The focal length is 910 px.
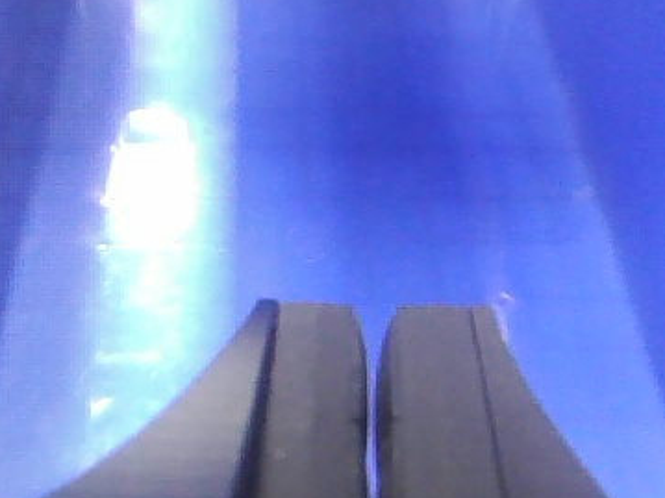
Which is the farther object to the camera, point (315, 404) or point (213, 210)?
point (213, 210)

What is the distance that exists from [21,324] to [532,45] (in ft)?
1.05

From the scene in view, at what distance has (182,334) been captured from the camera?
16.02 inches

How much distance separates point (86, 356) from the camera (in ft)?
1.30

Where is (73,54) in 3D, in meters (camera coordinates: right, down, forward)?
(-0.144, -0.108, 0.503)

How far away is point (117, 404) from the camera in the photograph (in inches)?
15.15

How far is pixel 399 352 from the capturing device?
0.336 ft

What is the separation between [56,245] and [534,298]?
223mm

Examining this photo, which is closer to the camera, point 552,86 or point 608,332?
point 608,332

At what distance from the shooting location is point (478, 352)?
103 mm

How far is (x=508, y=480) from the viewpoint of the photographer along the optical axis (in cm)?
8.4

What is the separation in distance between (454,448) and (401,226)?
0.36m

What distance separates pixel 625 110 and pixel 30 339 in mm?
289

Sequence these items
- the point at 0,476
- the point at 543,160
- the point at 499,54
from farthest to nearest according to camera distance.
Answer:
the point at 499,54
the point at 543,160
the point at 0,476

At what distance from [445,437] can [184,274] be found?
1.132 ft

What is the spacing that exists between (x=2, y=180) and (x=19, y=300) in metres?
0.07

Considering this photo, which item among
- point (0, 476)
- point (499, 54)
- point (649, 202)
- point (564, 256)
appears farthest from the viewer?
point (499, 54)

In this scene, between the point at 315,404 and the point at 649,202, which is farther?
the point at 649,202

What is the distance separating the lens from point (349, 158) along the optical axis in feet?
1.56

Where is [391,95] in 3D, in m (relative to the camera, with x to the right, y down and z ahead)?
(0.033, -0.086, 0.503)

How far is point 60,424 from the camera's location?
378 mm

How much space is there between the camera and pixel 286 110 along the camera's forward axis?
0.49 meters

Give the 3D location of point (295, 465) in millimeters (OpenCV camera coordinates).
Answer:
(-4, 21, 90)
